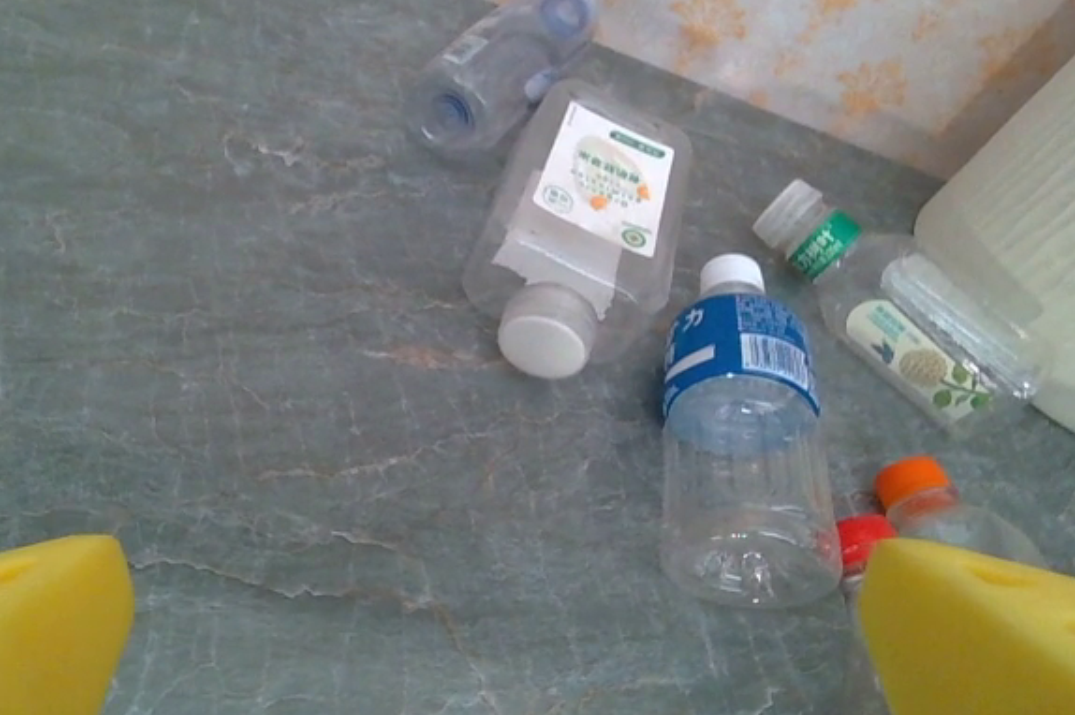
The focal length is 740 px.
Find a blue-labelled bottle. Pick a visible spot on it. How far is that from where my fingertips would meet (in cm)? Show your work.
Where the fingertips would meet: pixel (494, 573), depth ≈ 9.4 cm
Blue-labelled bottle: pixel (742, 412), depth ≈ 28.3 cm
Forward = object depth − fingertip depth = 28.3 − 9.4 = 18.9 cm
Right of the fingertips ≈ 9.8 cm
Down from the fingertips ≈ 0.8 cm
Distance = √(forward² + right² + down²) = √(18.9² + 9.8² + 0.8²) = 21.3 cm
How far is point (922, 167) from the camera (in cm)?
58.7
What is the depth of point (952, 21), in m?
0.51
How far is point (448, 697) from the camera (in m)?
0.24
